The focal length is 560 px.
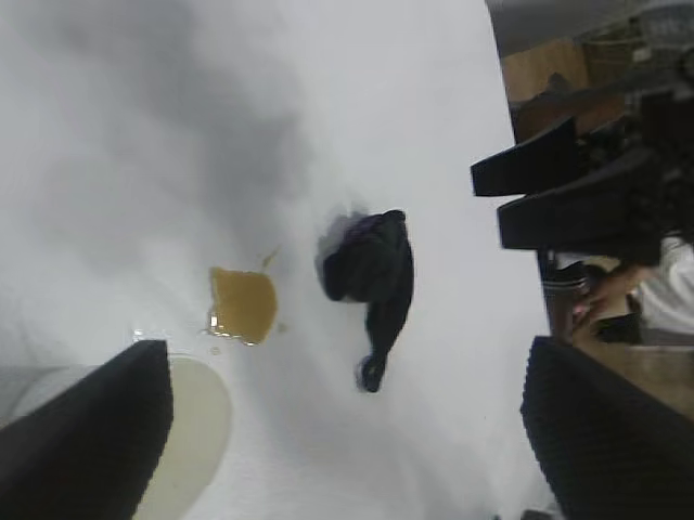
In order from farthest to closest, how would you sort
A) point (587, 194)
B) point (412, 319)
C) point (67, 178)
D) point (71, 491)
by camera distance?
point (412, 319) → point (67, 178) → point (587, 194) → point (71, 491)

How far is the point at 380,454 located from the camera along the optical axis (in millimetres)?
439

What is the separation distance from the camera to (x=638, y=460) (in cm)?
8.1

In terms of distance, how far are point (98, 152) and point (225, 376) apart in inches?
5.66

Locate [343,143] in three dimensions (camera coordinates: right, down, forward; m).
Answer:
(-0.008, -0.079, 0.437)

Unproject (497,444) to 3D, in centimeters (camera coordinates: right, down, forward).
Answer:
(15.2, 21.4, 59.5)

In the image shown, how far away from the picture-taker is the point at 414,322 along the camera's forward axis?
49.0 cm

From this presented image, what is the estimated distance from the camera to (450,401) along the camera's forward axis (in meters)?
0.53

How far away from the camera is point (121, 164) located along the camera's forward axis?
0.962 feet

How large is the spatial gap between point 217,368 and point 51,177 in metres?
0.14

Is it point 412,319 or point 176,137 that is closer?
point 176,137

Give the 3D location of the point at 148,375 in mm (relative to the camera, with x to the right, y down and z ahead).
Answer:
(-40, 26, 109)

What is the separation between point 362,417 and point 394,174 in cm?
20.4

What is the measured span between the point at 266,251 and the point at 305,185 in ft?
0.20

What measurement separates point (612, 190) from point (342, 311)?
0.23 m

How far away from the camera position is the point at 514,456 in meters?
0.62

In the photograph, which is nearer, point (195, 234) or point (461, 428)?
point (195, 234)

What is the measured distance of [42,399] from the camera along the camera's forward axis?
0.22m

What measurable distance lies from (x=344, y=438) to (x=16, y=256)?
25.3 cm

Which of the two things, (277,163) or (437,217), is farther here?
(437,217)

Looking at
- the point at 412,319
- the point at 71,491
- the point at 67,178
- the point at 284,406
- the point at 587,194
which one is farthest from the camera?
the point at 412,319

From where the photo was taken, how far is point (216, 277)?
0.33 meters

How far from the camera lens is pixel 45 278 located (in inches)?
10.17
